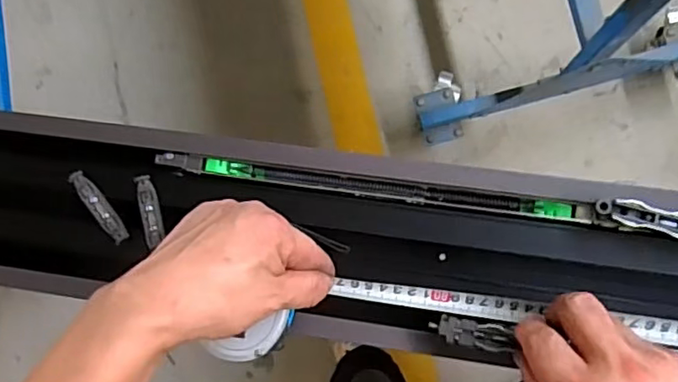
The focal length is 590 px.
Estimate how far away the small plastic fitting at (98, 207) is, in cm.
45.7
